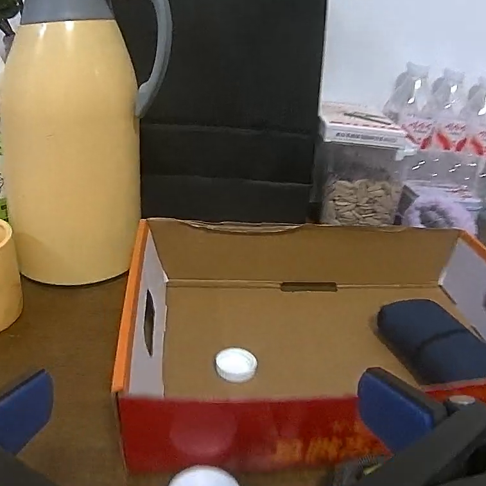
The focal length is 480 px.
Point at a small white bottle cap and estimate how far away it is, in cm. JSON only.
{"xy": [235, 365], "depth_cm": 34.6}
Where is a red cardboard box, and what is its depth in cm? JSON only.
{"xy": [300, 296], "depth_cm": 44.8}
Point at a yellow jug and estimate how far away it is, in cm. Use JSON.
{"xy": [72, 102], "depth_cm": 37.7}
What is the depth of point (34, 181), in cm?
40.3
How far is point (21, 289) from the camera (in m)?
0.409
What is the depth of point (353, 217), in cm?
57.1
